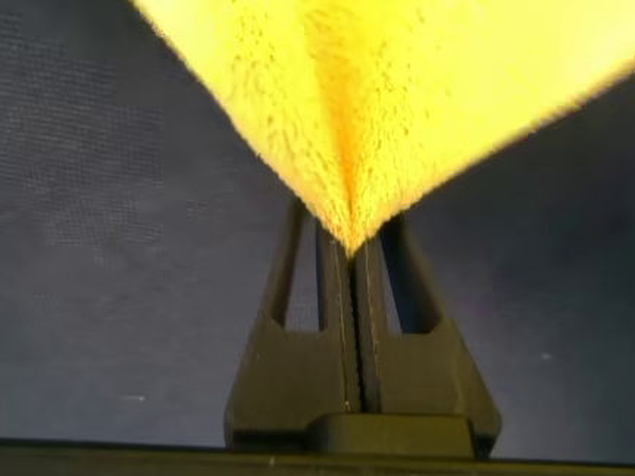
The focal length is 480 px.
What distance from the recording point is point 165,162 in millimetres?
137

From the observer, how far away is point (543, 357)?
18.9 cm

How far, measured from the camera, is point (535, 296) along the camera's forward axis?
0.561 feet

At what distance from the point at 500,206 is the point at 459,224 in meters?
0.013

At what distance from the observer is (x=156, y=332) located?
0.176m

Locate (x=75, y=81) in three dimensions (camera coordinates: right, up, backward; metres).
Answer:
(-0.065, 0.042, -0.122)

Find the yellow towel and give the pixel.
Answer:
(424, 66)

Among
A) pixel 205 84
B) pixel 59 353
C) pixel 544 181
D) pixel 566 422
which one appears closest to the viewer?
pixel 205 84

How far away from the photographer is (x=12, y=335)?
0.176 metres

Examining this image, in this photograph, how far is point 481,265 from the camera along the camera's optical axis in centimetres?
16.3

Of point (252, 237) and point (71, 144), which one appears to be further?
point (252, 237)

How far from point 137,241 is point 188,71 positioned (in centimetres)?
6.0

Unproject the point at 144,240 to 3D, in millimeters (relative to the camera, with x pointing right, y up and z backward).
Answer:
(-56, -1, -152)

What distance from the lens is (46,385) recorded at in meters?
0.192

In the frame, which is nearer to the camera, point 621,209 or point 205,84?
point 205,84

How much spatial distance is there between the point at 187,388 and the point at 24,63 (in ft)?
0.439

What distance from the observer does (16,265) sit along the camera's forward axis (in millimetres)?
157

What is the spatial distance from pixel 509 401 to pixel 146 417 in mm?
155
